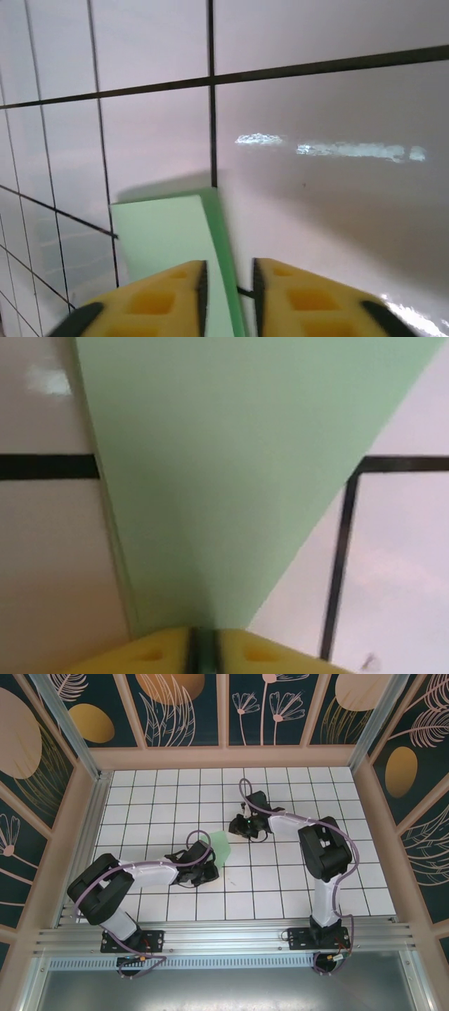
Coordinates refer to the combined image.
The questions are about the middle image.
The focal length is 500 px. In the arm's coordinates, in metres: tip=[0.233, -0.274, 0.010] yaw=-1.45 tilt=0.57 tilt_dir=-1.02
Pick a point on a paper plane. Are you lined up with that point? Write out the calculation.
Paper plane: at (238, 378)
Spot straight below the gripper: (197, 644)
Error right in the picture ≈ 0.007 m
Error up in the picture ≈ 0.051 m
Picture right, in the arm's axes = (cos(yaw), sin(yaw)) = (cos(-1.45), sin(-1.45)) = (0.121, -0.993)
Picture up, in the arm's axes = (-sin(yaw), cos(yaw)) = (0.993, 0.121)
Move = error right × picture right + error up × picture up = 0.007 × (0.121, -0.993) + 0.051 × (0.993, 0.121) = (0.051, -0.001) m
Target = tip + move = (0.233, -0.274) + (0.051, -0.001) = (0.284, -0.275) m
Length of the move = √(0.051² + (-0.001)²) = 0.051 m
Lined up (within 0.02 m)? 0.051 ≥ 0.02, so no
